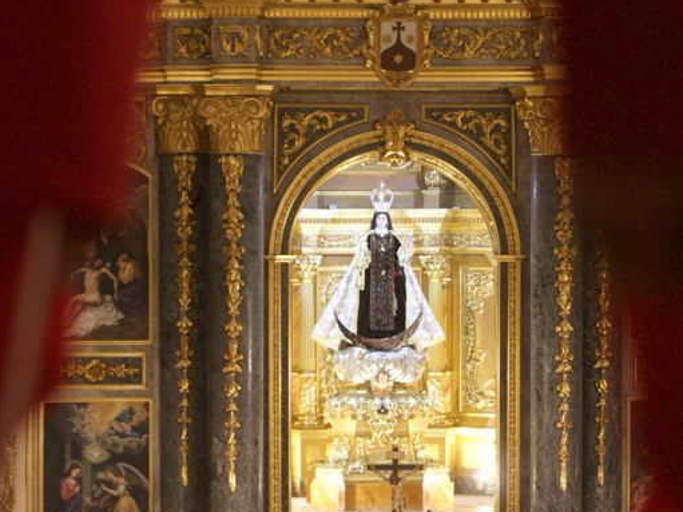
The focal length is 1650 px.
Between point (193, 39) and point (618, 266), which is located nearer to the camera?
point (618, 266)

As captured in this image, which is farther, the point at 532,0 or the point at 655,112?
the point at 532,0

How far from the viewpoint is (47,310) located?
74 cm

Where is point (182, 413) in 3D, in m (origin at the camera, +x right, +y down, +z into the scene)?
(-1.17, 1.16, 12.21)

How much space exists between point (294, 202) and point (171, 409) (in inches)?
70.6

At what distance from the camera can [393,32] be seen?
12.4 m

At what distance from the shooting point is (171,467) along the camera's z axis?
12238mm

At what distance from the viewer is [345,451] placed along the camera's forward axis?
44.9 ft

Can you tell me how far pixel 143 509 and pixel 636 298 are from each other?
11.9 m

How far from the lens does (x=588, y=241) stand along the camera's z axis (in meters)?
0.74

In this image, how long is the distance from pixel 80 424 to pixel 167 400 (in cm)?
67

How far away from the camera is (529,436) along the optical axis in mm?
12411

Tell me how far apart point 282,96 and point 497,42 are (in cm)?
167

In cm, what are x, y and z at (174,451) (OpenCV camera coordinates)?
(-123, 144, 1222)

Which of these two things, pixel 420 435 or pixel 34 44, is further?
pixel 420 435

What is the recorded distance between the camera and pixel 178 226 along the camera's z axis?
1219 cm

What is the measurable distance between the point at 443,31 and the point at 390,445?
133 inches

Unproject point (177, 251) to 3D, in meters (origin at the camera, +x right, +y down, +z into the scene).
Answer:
(-1.21, -0.03, 12.20)

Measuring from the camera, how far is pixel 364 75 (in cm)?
1250

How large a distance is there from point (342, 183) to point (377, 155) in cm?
133

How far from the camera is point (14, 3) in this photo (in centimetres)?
76
